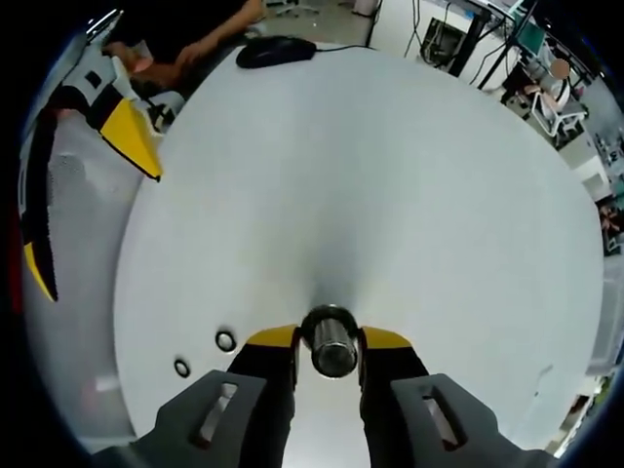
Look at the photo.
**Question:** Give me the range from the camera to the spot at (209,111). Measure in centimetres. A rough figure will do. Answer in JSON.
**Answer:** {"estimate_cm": 18}

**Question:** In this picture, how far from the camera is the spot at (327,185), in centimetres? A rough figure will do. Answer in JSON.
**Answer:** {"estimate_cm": 16}

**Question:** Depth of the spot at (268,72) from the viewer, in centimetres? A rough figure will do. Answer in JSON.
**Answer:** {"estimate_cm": 19}

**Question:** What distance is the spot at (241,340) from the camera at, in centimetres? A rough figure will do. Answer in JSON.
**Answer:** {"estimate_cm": 13}

